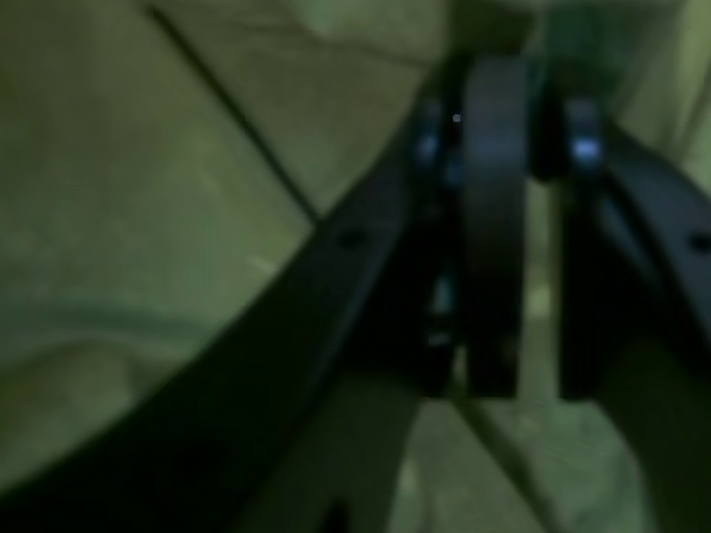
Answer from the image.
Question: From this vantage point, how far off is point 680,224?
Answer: 0.078 m.

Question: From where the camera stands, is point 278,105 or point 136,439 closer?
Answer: Point 136,439.

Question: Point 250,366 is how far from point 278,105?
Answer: 0.085 m.

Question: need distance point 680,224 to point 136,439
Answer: 0.054 m.

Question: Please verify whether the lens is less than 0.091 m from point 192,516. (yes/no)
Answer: Yes.

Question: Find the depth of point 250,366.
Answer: 0.070 m.

